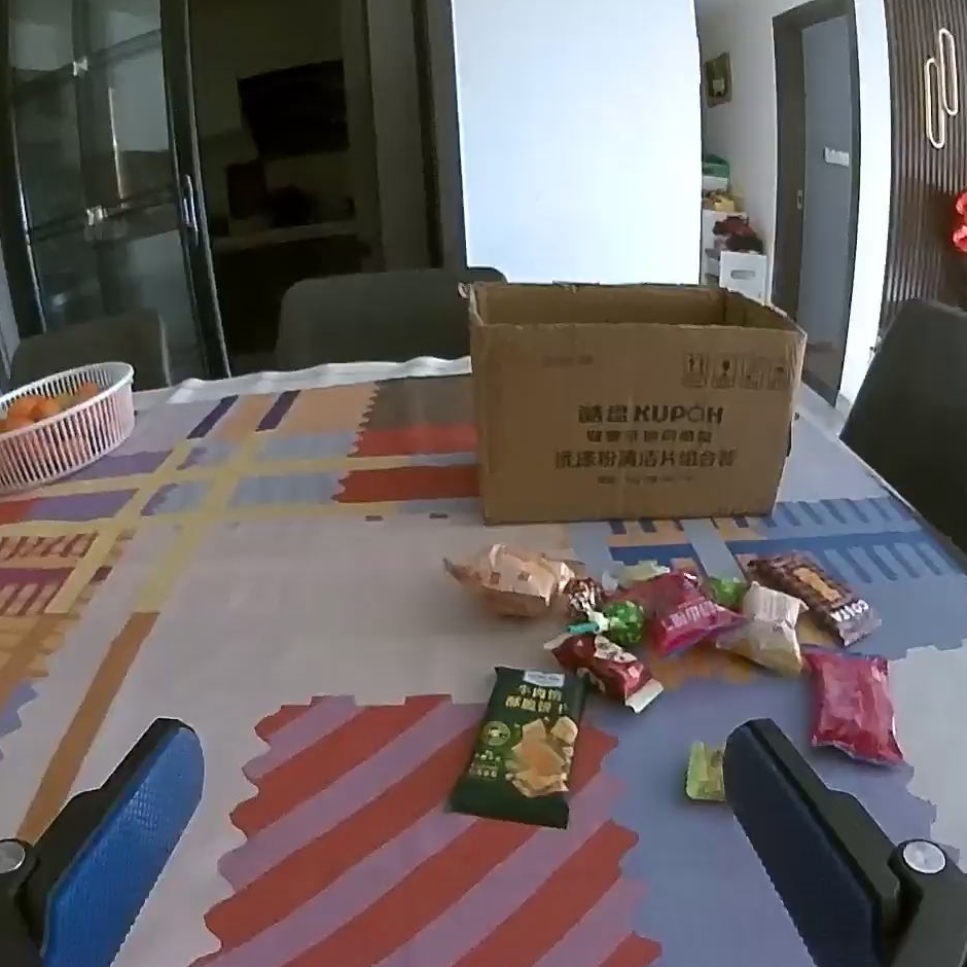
farther item, the cardboard box at (615, 399) vs the dark green biscuit packet at (518, 771):
The cardboard box
the dark green biscuit packet at (518, 771) width:
45 millimeters
the cardboard box at (615, 399) to the dark green biscuit packet at (518, 771) straight line:
248 millimeters
